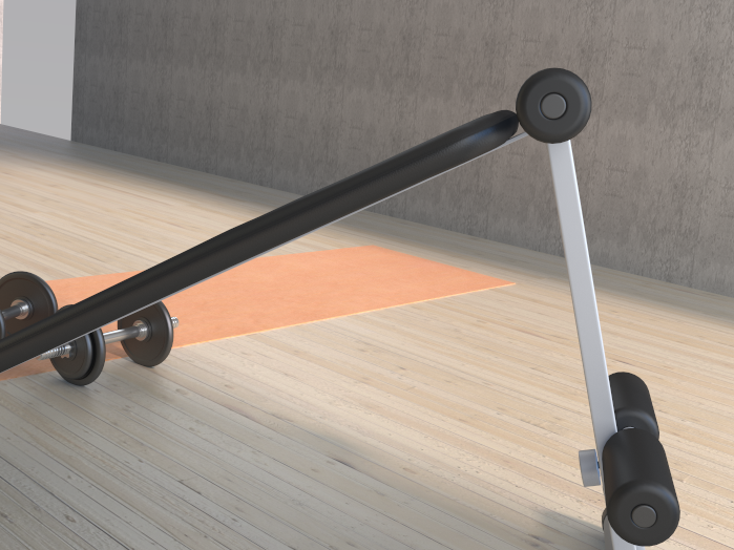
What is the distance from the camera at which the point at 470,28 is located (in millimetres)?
4254

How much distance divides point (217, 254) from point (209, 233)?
106 inches

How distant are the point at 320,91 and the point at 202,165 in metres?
1.11

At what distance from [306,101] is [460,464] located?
11.6 ft

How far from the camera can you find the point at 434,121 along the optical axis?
445 centimetres

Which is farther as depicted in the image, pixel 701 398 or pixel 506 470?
pixel 701 398

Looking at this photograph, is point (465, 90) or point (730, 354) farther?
point (465, 90)

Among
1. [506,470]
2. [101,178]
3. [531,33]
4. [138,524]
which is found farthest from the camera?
[101,178]

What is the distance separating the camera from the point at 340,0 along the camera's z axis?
4.79 m

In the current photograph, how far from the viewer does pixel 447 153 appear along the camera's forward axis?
3.53 ft

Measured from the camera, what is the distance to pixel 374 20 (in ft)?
15.2

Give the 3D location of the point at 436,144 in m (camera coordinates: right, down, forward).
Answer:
(0.08, -0.15, 1.08)

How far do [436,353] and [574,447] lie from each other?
2.05ft

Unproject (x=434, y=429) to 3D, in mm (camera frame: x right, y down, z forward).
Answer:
(141, 323, 1956)

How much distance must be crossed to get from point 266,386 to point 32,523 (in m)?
0.74

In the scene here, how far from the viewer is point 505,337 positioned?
2704 mm

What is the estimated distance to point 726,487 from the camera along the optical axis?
1804mm

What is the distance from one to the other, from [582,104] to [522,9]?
3254 millimetres

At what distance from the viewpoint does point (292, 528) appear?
1.50m

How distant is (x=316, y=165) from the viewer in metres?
5.03

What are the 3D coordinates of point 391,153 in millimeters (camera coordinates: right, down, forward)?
(122, -610, 4658)

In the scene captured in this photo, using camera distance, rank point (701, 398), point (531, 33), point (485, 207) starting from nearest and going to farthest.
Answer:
1. point (701, 398)
2. point (531, 33)
3. point (485, 207)
